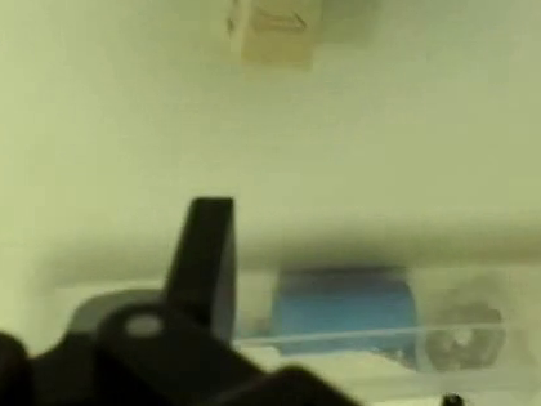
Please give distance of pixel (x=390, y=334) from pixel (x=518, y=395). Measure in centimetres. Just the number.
11.1
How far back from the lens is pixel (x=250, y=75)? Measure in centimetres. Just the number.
38.8
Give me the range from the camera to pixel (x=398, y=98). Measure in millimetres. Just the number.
409
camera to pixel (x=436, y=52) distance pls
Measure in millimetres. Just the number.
402
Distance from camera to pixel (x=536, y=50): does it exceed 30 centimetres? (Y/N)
Y
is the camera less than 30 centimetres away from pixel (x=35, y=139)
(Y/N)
N
